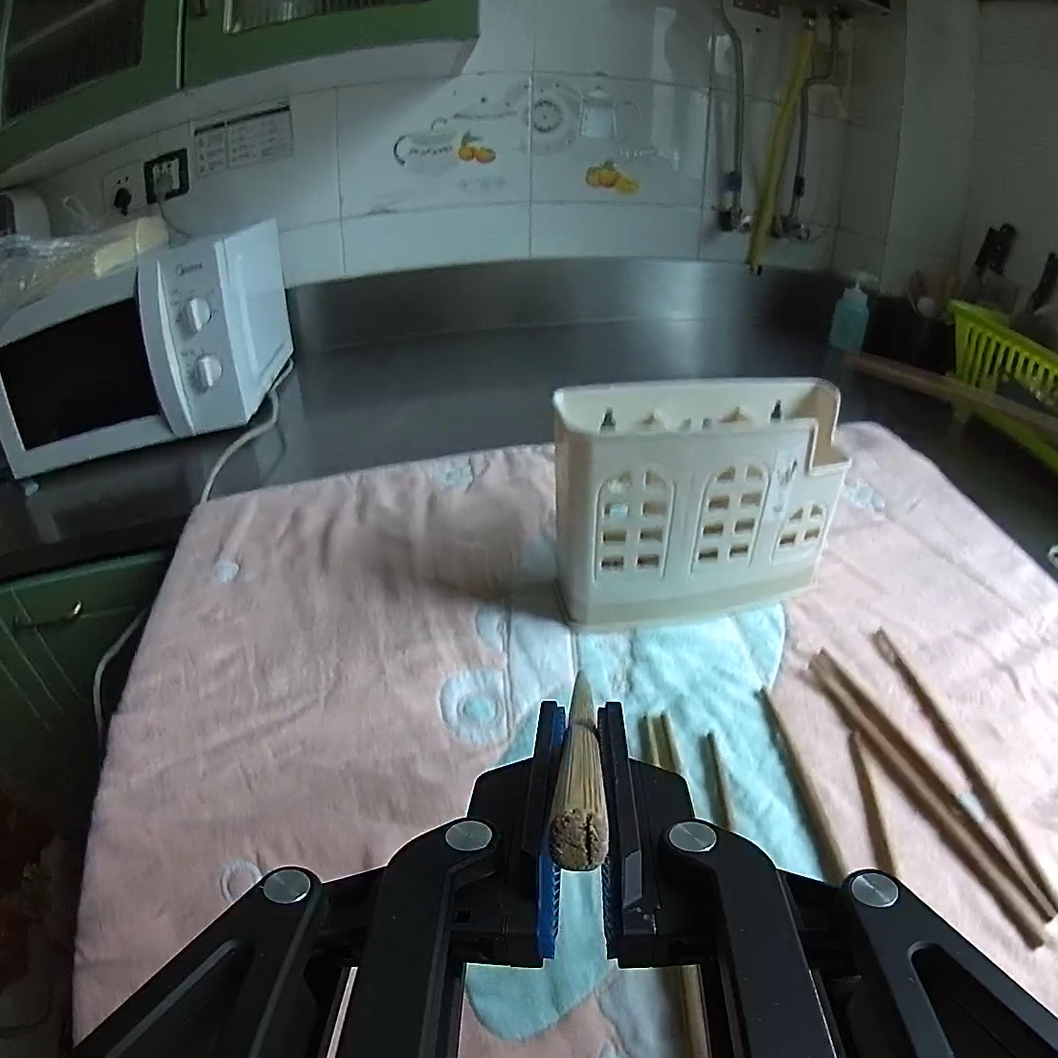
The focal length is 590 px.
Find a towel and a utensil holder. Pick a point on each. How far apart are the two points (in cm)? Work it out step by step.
Towel: pixel (312, 641), depth ≈ 36.6 cm
Utensil holder: pixel (700, 507), depth ≈ 34.1 cm
Gap in the image plane ≈ 26.4 cm
Depth gap = 36.6 − 34.1 = 2.5 cm
Straight-line distance = √(gap in the image plane² + depth gap²) = √(26.4² + 2.5²) = 26.5 cm
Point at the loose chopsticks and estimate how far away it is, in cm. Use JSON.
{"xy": [915, 766], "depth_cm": 29.9}
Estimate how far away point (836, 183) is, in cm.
94.4
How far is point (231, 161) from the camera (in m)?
0.672
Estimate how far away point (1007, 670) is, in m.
0.355
